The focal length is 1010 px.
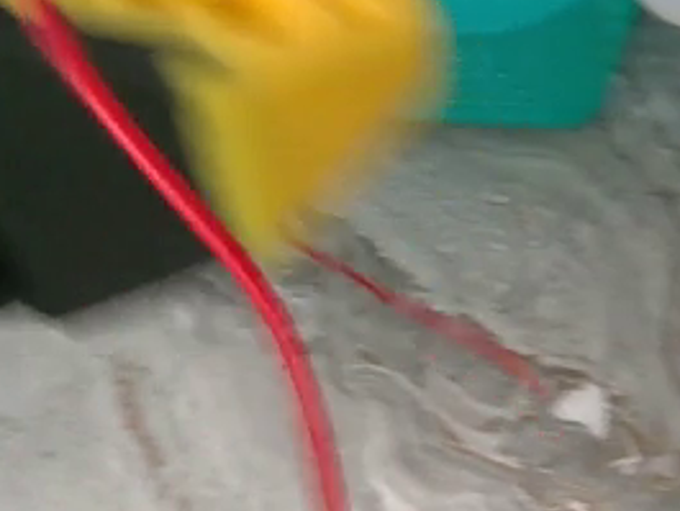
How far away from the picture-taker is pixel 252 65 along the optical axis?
0.12 m

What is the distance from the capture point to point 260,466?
405mm

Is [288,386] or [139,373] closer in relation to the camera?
[288,386]

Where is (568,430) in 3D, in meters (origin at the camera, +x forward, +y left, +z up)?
(0.353, -0.082, -0.063)

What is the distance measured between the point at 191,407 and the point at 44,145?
12.86 inches

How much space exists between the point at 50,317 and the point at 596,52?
0.924 feet

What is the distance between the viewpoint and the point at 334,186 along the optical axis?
5.50 inches

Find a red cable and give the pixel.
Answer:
(311, 414)

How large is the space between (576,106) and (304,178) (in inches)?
11.42

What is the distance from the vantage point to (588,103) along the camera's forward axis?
0.41 metres

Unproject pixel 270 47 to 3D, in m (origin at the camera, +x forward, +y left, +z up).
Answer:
(0.124, 0.008, 0.025)

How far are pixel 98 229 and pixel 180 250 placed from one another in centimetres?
1.1

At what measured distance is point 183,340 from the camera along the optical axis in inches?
18.17

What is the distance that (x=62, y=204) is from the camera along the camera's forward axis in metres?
0.13

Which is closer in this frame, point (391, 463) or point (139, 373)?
point (391, 463)

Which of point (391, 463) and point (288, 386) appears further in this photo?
point (288, 386)

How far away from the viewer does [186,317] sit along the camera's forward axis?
0.47 m

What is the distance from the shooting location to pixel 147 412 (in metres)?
0.45
